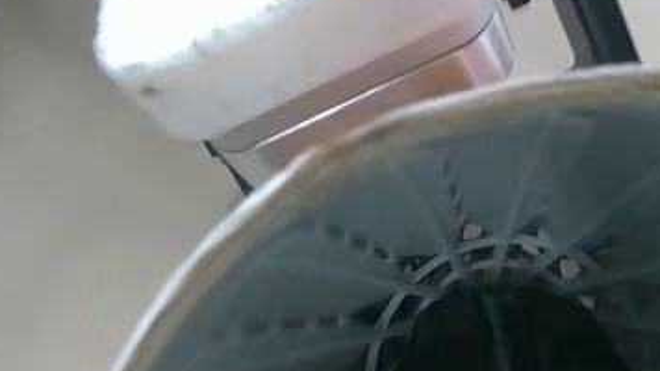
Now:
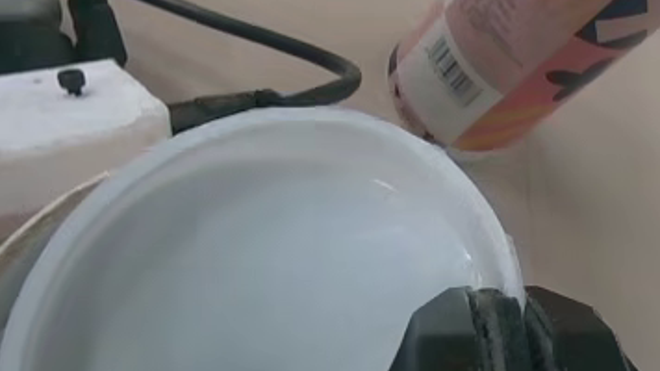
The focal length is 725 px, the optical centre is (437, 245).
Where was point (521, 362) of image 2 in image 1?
on the gripper
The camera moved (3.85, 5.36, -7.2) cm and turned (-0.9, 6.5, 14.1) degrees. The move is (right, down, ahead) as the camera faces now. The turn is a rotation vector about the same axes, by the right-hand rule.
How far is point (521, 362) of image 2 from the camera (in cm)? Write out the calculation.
In image 1: it moves with the camera, so can't triangulate
Depth by eye ≈ 7.2 cm
